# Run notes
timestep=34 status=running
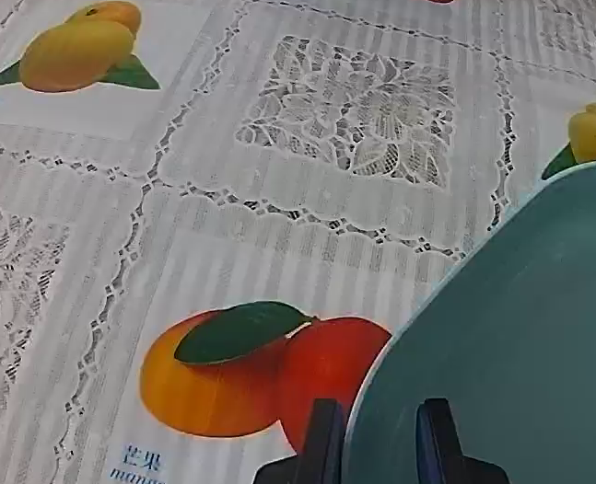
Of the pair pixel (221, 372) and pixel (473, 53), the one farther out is pixel (473, 53).
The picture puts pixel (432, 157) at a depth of 212 mm.
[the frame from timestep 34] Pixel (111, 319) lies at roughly 174 mm from the camera.
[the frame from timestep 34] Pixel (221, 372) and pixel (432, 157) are 112 mm apart.
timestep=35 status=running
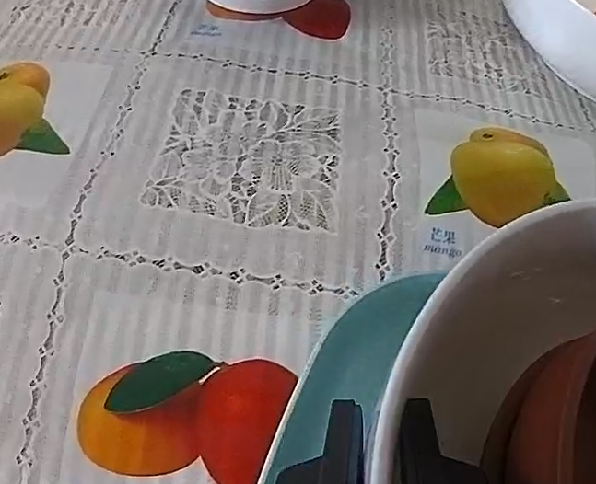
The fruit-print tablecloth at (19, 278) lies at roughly 204 mm from the camera.
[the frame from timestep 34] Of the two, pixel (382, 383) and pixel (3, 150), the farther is pixel (3, 150).
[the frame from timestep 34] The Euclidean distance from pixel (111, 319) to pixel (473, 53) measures 197 mm.
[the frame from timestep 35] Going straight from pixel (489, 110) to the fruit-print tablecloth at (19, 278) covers 240 mm.
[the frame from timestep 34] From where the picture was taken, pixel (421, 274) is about 187 mm away.
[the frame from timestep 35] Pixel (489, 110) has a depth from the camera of 283 mm.
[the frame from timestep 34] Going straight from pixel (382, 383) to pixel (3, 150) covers 181 mm.
